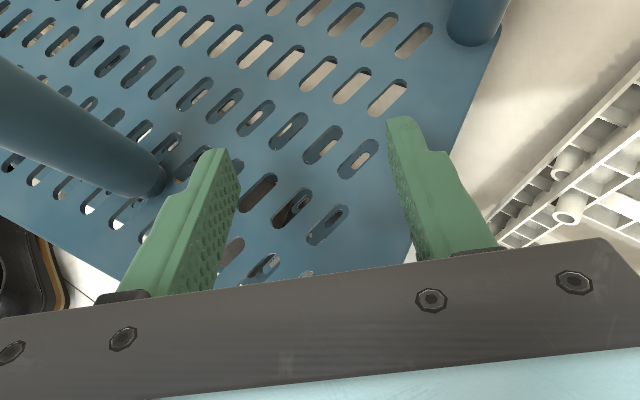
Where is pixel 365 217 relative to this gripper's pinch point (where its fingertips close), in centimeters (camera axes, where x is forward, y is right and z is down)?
(4.3, 2.7, 2.6)

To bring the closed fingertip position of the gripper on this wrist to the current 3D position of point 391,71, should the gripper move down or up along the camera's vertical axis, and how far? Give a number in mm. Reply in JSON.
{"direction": "up", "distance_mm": 53}

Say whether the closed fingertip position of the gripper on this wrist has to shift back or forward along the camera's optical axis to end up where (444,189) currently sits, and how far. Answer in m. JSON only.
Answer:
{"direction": "back", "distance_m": 0.051}

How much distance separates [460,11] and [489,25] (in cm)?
1.7

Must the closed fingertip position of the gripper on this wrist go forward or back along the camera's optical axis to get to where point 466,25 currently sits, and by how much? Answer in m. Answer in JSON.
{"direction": "forward", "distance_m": 0.045}

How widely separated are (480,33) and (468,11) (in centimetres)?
1.7

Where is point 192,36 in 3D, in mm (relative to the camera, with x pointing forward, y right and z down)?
(527, -174, -223)

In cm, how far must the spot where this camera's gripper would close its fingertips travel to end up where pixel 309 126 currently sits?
6.4

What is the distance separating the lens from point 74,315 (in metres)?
0.071

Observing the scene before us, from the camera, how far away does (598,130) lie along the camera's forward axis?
9.56 inches

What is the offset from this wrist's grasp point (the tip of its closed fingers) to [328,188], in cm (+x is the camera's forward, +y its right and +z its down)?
(5.0, 0.9, 1.1)

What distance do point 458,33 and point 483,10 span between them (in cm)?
2.2

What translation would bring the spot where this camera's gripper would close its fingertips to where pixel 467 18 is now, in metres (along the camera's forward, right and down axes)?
(0.040, 0.077, -0.073)

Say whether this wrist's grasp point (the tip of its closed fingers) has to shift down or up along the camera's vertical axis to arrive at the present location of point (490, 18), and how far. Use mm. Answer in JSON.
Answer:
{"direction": "up", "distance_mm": 71}

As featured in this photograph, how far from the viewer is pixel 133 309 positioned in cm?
6.9

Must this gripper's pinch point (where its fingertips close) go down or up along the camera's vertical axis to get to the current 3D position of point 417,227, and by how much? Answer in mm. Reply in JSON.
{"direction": "down", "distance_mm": 24}

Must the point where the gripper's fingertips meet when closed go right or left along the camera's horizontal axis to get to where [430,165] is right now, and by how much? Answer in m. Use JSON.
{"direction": "right", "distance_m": 0.036}

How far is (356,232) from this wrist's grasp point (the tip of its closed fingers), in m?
0.058

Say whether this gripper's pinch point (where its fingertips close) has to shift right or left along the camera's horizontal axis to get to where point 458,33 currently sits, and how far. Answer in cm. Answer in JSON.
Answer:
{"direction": "right", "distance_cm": 7.7}

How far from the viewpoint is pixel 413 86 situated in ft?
0.685
